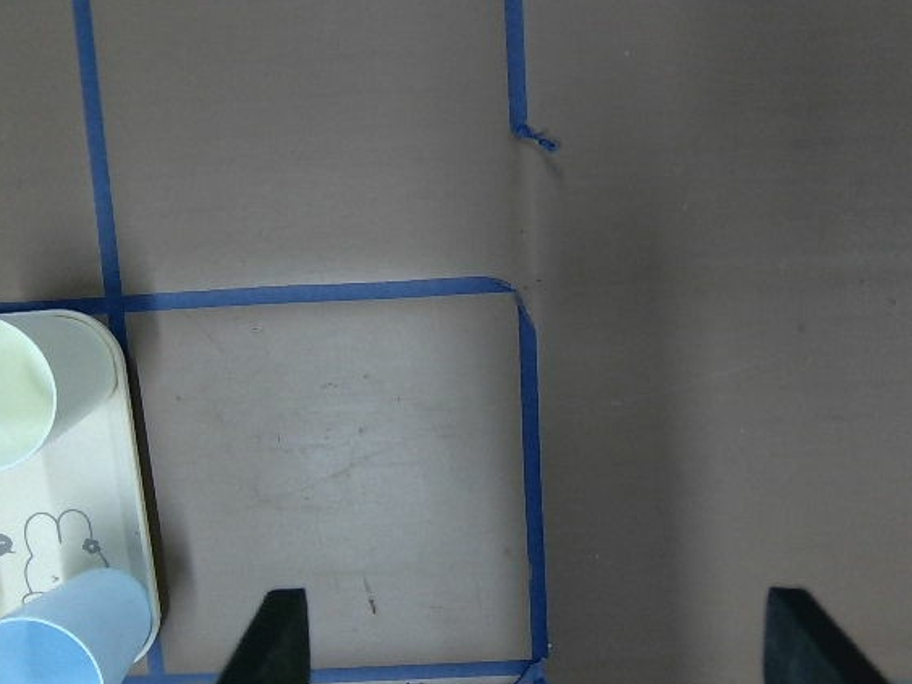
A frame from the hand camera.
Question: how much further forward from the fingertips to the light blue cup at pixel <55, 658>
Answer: About 0.262 meters.

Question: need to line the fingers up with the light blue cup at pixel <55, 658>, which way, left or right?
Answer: Left.

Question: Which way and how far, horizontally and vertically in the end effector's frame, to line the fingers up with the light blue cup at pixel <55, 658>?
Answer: 0.269 meters to the left, 0.165 meters down.

